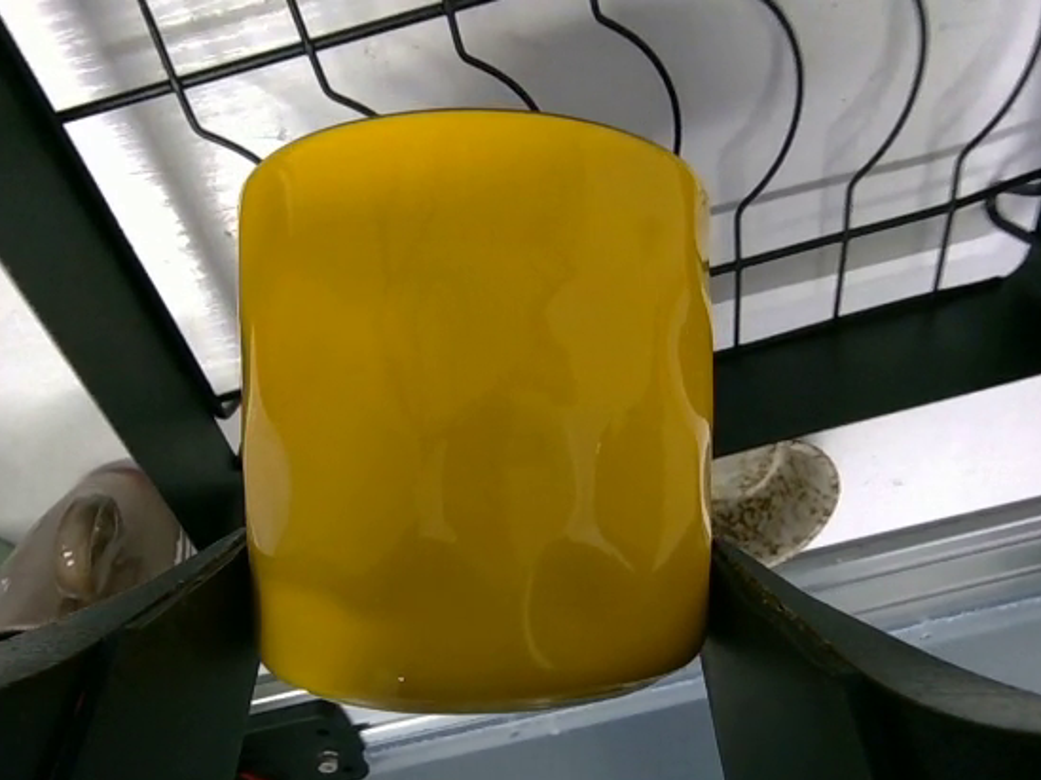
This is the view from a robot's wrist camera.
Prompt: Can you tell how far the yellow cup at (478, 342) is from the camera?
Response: The distance between the lens and the yellow cup at (478, 342) is 4.0 in.

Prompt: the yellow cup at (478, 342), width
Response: To fit around the yellow cup at (478, 342), the fingers should spread 2.9 in.

